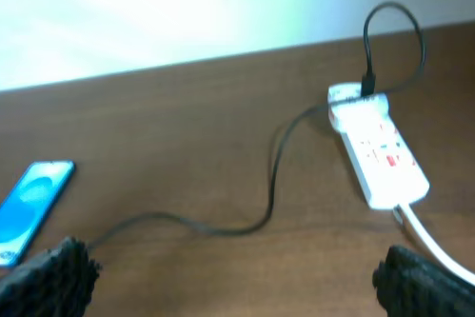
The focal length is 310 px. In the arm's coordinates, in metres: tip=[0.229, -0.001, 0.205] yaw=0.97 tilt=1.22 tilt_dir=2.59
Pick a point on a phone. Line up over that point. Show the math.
Phone: pixel (0, 244)
Where the gripper would land: below the image
Error right in the image ≈ -0.313 m
Error up in the image ≈ 0.129 m
Image right, in the arm's axes = (cos(yaw), sin(yaw)) = (cos(0.97), sin(0.97)) = (0.565, 0.825)
Image up, in the arm's axes = (-sin(yaw), cos(yaw)) = (-0.825, 0.565)
Move = error right × image right + error up × image up = -0.313 × (0.565, 0.825) + 0.129 × (-0.825, 0.565) = (-0.283, -0.185) m
Goal = tip + move = (0.229, -0.001) + (-0.283, -0.185) = (-0.054, -0.186) m
Length of the move = √((-0.283)² + (-0.185)²) = 0.338 m
Already lined up (within 0.02 m)? 0.338 ≥ 0.02, so no
